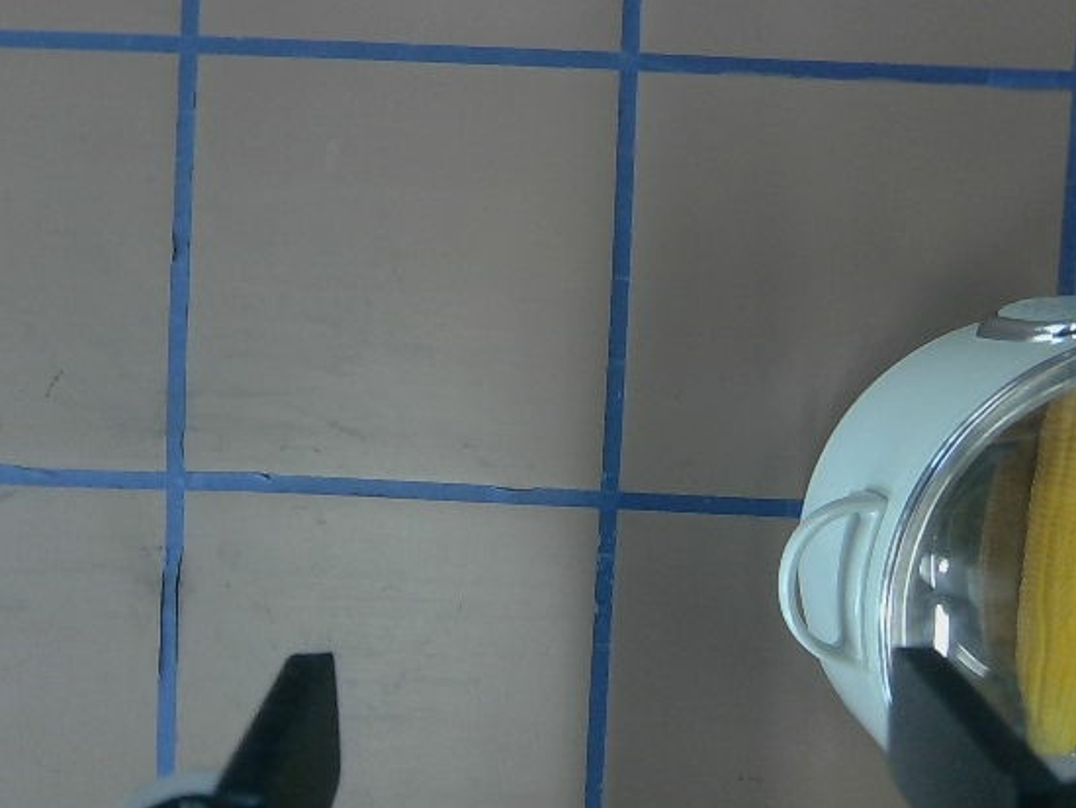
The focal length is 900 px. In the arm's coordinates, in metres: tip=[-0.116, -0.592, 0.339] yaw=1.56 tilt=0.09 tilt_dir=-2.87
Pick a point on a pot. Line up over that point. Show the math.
Pot: at (885, 458)
Going straight down, the gripper lands at: (574, 437)
Error right in the image ≈ 0.135 m
Error up in the image ≈ 0.001 m
Image right, in the arm's axes = (cos(yaw), sin(yaw)) = (cos(1.56), sin(1.56)) = (0.011, 1.000)
Image up, in the arm's axes = (-sin(yaw), cos(yaw)) = (-1.000, 0.011)
Move = error right × image right + error up × image up = 0.135 × (0.011, 1.000) + 0.001 × (-1.000, 0.011) = (0.000, 0.135) m
Goal = tip + move = (-0.116, -0.592) + (0.000, 0.135) = (-0.116, -0.457) m
Distance to move = √(0.000² + 0.135²) = 0.135 m
Already lined up (within 0.02 m)? 0.135 ≥ 0.02, so no
